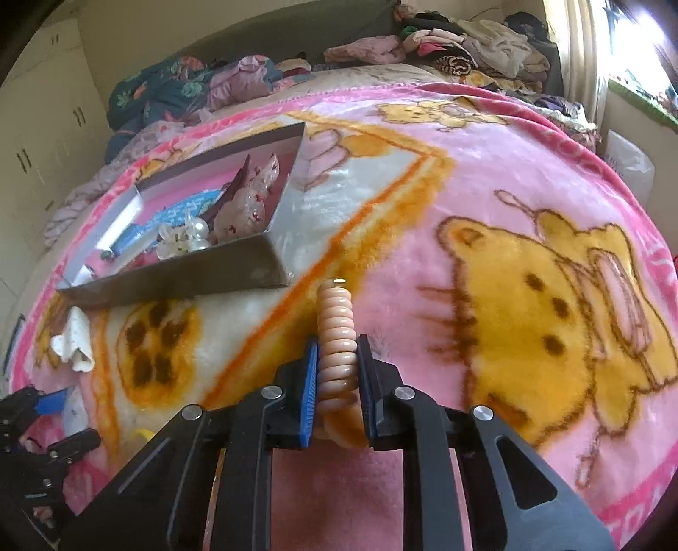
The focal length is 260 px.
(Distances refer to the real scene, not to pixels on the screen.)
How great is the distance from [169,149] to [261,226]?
0.619 meters

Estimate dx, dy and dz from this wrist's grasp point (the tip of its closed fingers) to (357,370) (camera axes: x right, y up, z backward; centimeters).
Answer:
(0.8, -0.1, 2.7)

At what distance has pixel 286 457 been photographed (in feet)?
0.316

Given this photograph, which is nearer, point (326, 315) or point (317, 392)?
point (317, 392)

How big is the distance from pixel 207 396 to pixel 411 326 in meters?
0.117

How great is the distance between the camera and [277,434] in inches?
2.51

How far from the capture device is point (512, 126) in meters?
0.270

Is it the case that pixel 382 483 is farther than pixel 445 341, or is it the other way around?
pixel 445 341

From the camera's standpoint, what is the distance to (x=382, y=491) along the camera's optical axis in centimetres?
7.9

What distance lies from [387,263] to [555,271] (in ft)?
0.378

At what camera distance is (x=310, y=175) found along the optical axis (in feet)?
0.817

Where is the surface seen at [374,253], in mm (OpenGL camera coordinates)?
(23, 15, -158)

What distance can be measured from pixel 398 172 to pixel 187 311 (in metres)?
0.210

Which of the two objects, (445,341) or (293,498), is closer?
(293,498)

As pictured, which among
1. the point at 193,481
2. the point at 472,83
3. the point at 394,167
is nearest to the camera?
the point at 193,481

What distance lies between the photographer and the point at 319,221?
0.192 m

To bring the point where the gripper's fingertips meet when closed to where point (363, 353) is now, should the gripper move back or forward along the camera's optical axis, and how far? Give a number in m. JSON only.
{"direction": "back", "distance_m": 0.028}

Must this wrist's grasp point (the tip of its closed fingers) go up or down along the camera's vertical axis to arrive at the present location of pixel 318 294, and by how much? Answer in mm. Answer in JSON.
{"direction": "up", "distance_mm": 29}

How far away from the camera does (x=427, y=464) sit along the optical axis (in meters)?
0.047

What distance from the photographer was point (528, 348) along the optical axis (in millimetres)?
102

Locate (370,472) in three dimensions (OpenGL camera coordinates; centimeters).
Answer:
(1.4, -8.1, -8.6)

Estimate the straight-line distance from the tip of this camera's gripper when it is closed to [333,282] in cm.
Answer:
3.5

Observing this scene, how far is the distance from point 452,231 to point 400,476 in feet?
0.477

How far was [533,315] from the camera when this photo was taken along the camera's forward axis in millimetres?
111

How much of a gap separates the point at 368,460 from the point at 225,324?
0.112 meters

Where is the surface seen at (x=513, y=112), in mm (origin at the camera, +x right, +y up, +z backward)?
(296, 277, -294)

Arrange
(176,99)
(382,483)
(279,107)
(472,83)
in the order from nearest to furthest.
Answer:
(382,483)
(279,107)
(176,99)
(472,83)
